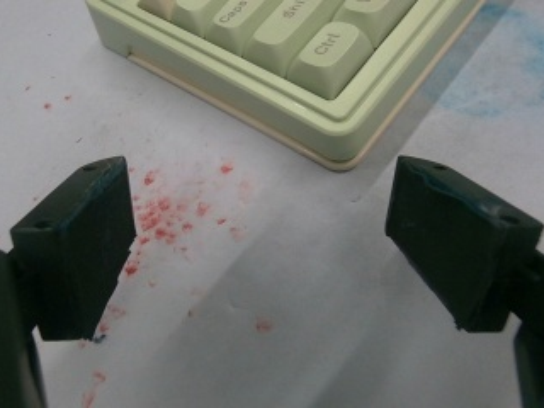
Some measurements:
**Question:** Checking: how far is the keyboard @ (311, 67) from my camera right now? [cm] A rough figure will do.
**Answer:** The keyboard @ (311, 67) sits about 11 centimeters away.

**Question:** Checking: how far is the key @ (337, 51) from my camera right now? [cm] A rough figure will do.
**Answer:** The key @ (337, 51) sits about 11 centimeters away.

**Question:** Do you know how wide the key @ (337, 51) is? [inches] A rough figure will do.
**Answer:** 1 inch

